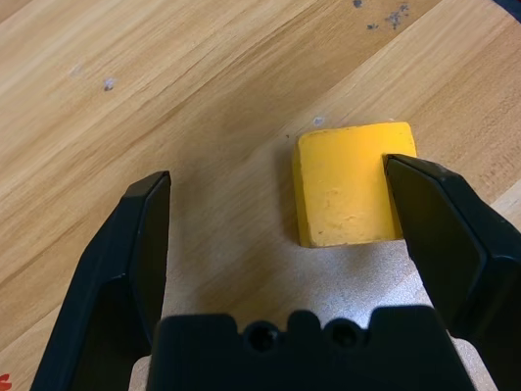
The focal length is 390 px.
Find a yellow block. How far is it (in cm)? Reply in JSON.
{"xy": [349, 185], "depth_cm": 12.6}
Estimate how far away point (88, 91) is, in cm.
19.1
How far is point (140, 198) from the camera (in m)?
0.099
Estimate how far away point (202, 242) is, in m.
0.169
